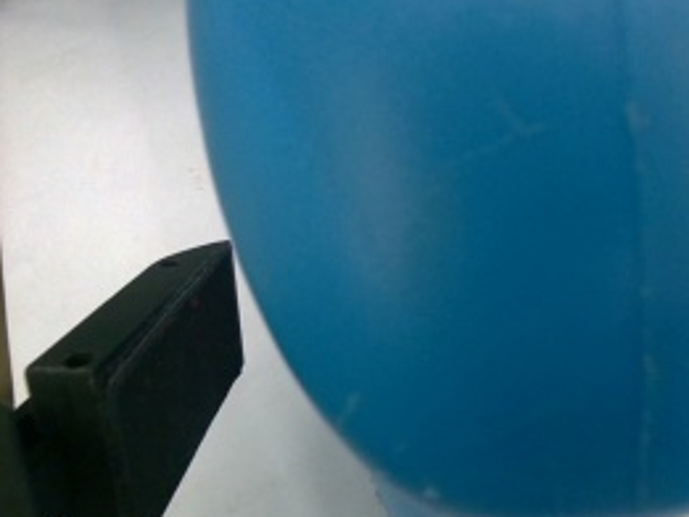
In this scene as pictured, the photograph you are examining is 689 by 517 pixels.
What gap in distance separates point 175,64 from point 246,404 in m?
0.18

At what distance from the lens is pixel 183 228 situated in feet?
0.78

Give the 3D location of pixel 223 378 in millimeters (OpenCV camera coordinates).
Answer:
(-19, 19, 95)

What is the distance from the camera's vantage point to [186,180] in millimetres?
251

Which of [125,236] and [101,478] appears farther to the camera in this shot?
[125,236]

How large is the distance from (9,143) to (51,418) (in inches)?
10.00

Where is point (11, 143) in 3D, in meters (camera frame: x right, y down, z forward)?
(-0.149, -0.053, 0.280)

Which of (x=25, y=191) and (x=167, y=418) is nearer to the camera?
(x=167, y=418)

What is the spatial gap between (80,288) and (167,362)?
16.9 cm

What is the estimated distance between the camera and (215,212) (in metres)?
0.24

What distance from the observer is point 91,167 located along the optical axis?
264mm

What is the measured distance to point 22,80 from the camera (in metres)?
0.30

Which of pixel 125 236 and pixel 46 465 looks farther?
pixel 125 236

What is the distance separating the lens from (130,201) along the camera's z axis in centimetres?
25.0

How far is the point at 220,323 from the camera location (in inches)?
3.69

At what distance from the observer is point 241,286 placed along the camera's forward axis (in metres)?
0.22

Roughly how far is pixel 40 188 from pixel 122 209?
4.2cm
